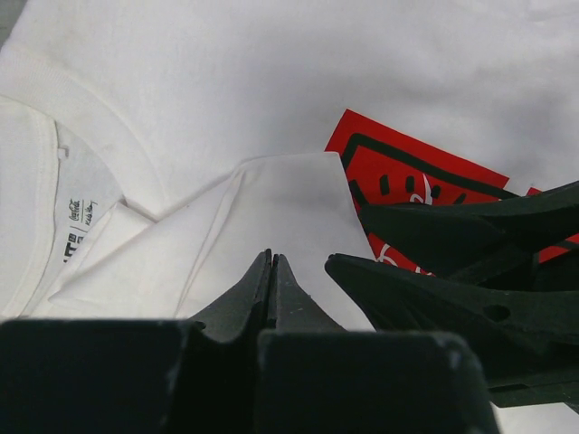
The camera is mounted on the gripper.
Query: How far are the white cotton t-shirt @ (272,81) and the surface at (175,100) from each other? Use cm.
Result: 5.5cm
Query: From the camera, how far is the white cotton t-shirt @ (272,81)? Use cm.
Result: 19.9cm
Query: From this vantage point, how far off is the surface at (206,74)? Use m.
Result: 0.192m
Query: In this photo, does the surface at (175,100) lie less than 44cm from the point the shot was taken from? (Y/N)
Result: Y
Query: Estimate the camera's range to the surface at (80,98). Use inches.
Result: 7.2in
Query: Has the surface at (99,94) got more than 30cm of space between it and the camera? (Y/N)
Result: N
